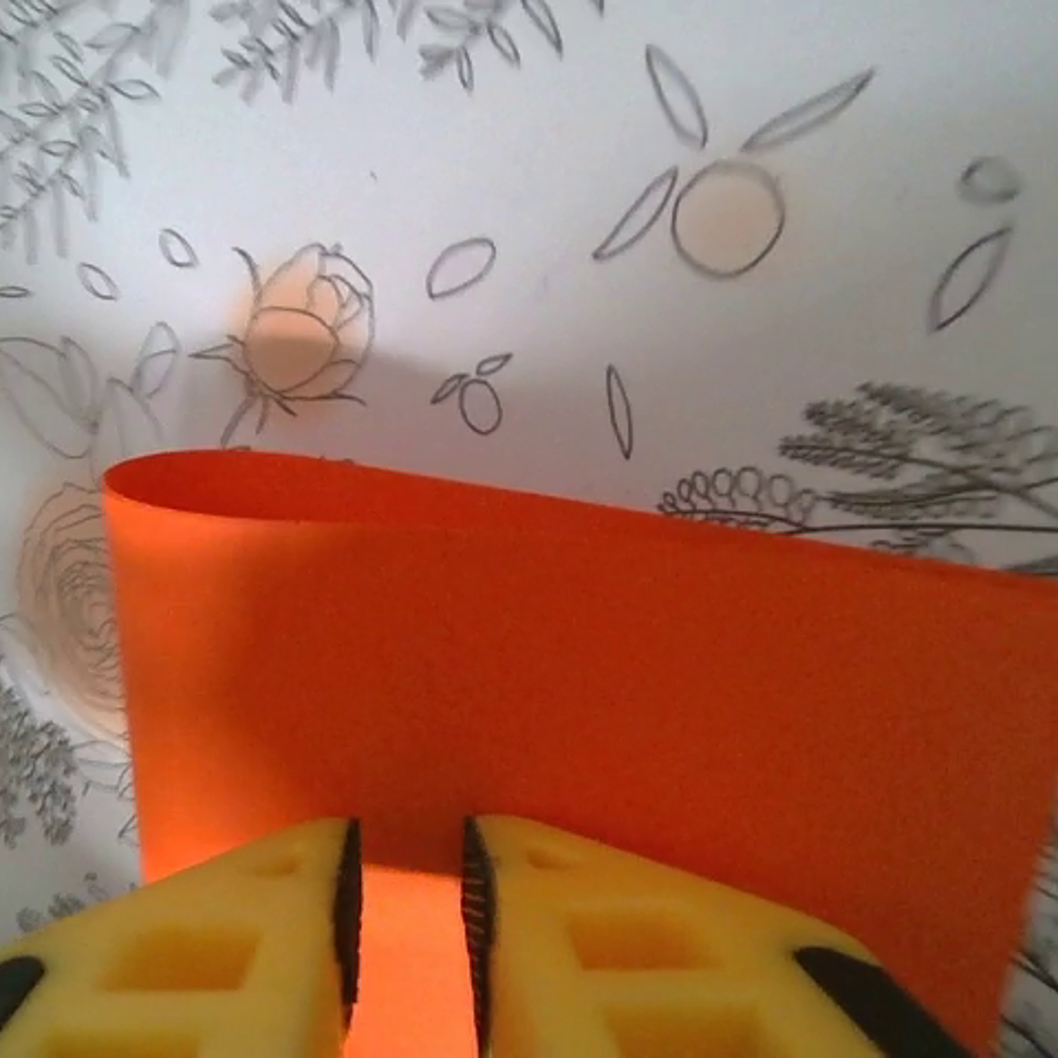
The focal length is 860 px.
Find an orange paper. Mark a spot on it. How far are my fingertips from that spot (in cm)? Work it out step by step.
Where the fingertips would meet: at (414, 856), depth ≈ 9.3 cm
Orange paper: at (825, 728), depth ≈ 7.0 cm
Ahead = object depth - fingertip depth = 7.0 - 9.3 = -2.3 cm
Right of the fingertips ≈ 3.3 cm
Down from the fingertips ≈ -1.9 cm
Total distance = sqrt(ahead^2 + right^2 + down^2) = sqrt((-2.3)^2 + 3.3^2 + (-1.9)^2) = 4.4 cm
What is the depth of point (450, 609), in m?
0.08
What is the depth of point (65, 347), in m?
0.12
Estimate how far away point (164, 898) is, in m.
0.07
